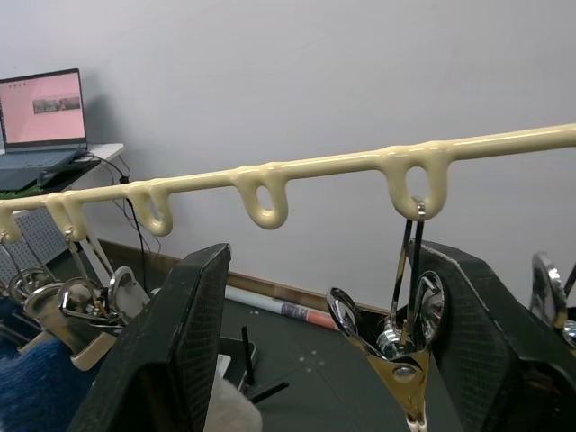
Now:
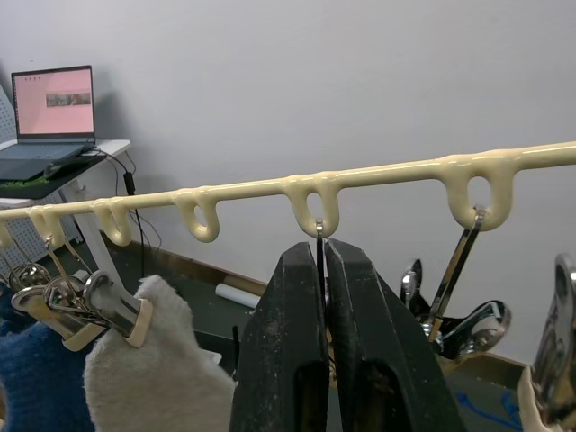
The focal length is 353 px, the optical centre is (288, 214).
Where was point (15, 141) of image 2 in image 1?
[3, 151]
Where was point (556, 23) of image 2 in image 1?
[560, 0]
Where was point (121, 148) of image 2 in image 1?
[114, 152]
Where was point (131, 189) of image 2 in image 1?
hidden
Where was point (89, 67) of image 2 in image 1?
[76, 71]
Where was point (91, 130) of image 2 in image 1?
[82, 135]
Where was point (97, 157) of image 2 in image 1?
[91, 163]
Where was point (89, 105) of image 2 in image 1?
[79, 110]
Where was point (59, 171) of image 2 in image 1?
[53, 179]
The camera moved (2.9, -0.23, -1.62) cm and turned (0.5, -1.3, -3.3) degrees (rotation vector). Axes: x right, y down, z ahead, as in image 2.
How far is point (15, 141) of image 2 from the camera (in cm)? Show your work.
Match in image 1: (3, 151)
Lens distortion: small
Corrected for the turn = (3, 151) rotated by (-0.5, 1.3, 3.3) degrees = (20, 140)
Shift in x = 20 - 15 = 5 px, too small to triangulate
Estimated depth ~ 113.4 cm
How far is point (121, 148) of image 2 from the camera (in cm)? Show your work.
Match in image 1: (114, 152)
Lens distortion: small
Corrected for the turn = (114, 152) rotated by (-0.5, 1.3, 3.3) degrees = (128, 146)
Shift in x = 128 - 121 = 7 px, too small to triangulate
Estimated depth ~ 98.9 cm
